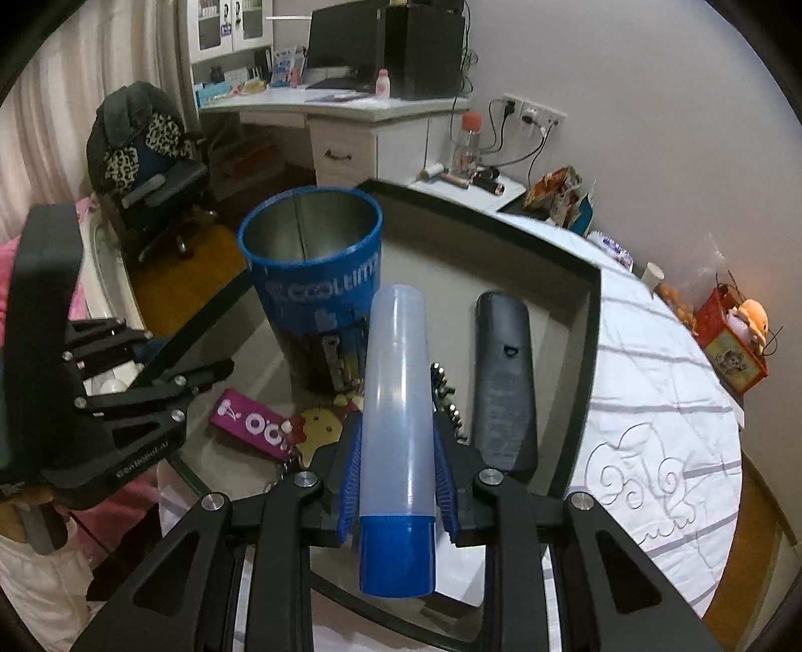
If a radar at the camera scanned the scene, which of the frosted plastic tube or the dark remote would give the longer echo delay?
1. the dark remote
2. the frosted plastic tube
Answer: 1
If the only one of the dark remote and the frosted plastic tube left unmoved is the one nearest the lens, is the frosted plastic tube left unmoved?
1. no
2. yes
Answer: 2
